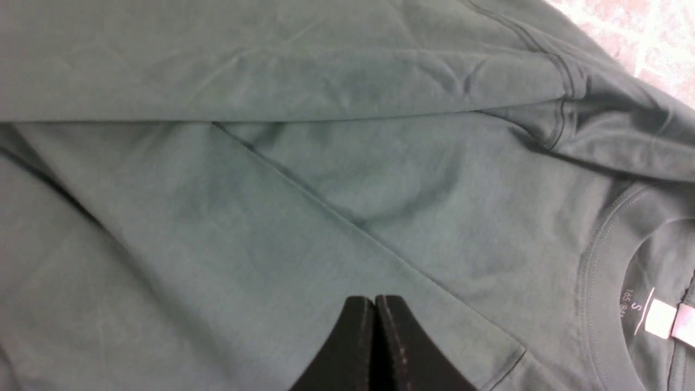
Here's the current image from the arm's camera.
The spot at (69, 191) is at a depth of 27.6 cm.
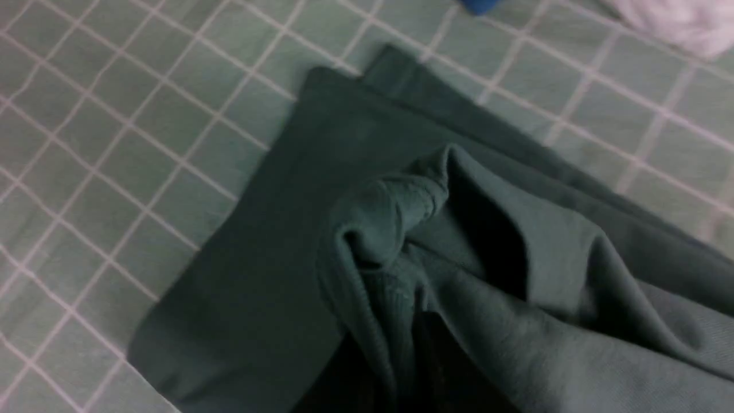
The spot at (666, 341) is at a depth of 23.9 cm.
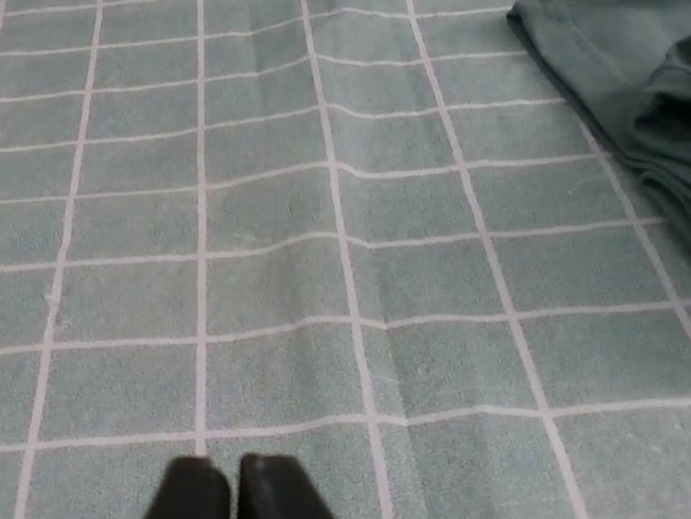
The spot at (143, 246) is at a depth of 36.5 cm.
